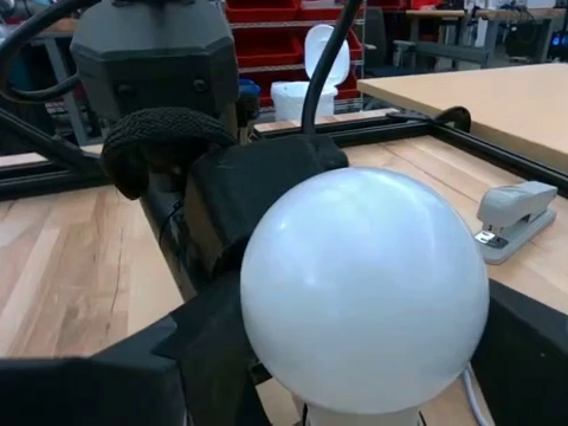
In camera coordinates, pixel (402, 37) has a depth of 341.6 centimetres.
Of pixel (445, 188) and pixel (218, 297), the camera is farther from pixel (445, 188).
The segment joining pixel (218, 297) and pixel (402, 37) has a length of 388.0 centimetres.
As for pixel (224, 38) and pixel (288, 55), the farther away is pixel (288, 55).
The depth of pixel (205, 395) is 6.8 centimetres.
From the viewpoint of this photo, pixel (427, 53) is 322.2 centimetres away.
